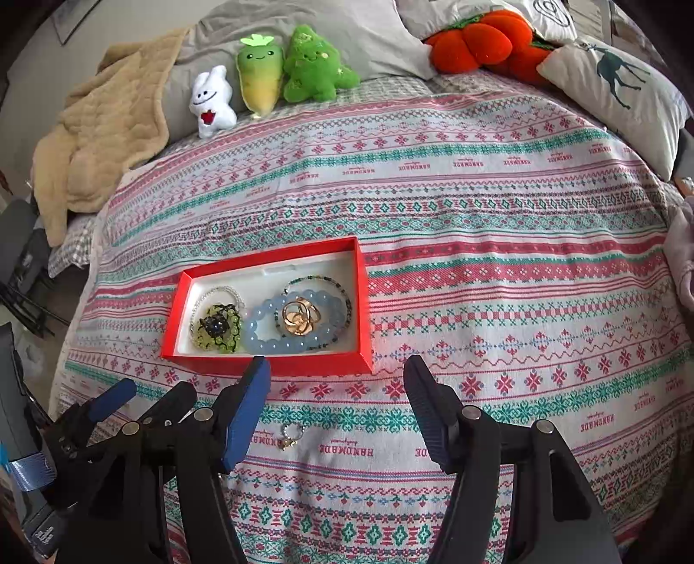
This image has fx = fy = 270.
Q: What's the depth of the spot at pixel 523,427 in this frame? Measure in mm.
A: 65 mm
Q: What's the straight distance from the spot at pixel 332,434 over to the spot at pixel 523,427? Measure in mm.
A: 158 mm
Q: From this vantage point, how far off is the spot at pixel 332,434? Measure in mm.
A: 191 mm
